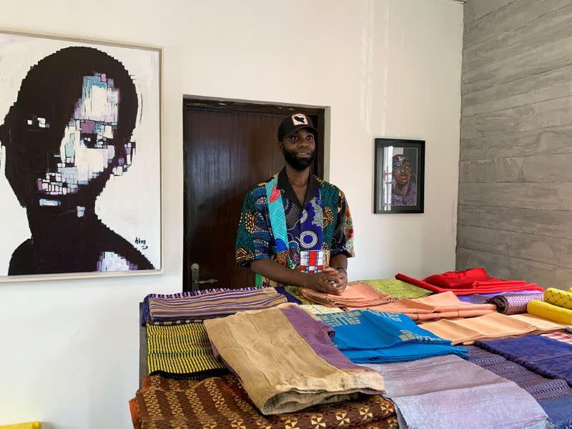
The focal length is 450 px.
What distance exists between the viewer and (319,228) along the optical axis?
6.77 feet

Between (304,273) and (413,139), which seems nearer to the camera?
(304,273)

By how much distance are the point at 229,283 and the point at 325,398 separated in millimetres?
2174

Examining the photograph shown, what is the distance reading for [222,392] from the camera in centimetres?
91

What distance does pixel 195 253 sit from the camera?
2.88 metres

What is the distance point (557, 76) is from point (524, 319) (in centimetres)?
173

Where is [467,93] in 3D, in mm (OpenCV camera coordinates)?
(1317, -881, 3297)

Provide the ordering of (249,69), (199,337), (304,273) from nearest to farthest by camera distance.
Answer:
1. (199,337)
2. (304,273)
3. (249,69)

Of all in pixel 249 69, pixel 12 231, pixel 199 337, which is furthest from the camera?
pixel 249 69

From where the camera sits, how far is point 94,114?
2408mm

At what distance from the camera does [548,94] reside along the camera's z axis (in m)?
2.63

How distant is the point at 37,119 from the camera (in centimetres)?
231

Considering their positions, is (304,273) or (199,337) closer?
(199,337)

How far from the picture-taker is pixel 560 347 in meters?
1.24

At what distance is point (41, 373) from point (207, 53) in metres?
2.02

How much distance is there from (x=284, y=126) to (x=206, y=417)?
1516 millimetres

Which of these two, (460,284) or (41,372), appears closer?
(460,284)

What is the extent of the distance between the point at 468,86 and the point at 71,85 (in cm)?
262

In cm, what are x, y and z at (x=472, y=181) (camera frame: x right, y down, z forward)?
(134, -24, 327)

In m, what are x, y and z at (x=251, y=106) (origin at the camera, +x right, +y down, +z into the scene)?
(-0.22, -0.69, 2.90)

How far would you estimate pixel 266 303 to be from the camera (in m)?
1.41

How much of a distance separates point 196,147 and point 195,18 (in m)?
0.75

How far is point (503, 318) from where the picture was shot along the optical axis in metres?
1.48
